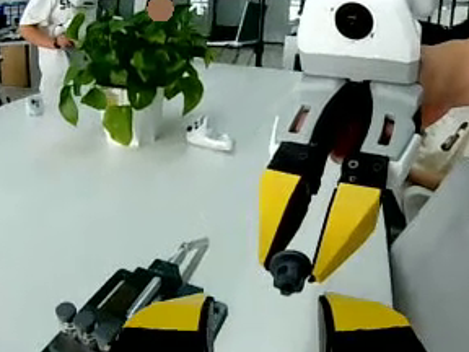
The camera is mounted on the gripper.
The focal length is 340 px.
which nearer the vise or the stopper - the stopper
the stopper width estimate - 1.8 cm
